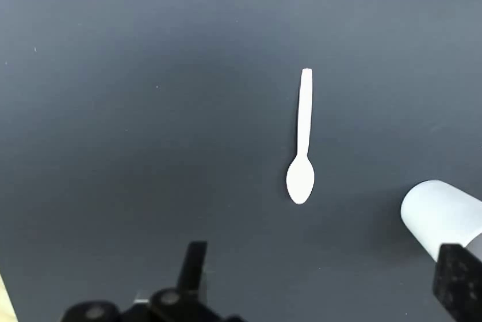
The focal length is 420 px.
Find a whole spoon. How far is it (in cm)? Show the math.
Position in the image: (302, 137)
Opposite edges: (299, 85), (299, 204)
Size in the image = 204 - 85 = 119 px
True size ≈ 13.4 cm
Distance from the camera = focal length × true size / size in the image = 420 × 13.4 / 119 = 47.3 cm
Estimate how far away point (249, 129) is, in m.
0.455
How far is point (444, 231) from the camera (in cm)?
42.4
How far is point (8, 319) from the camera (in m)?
1.422
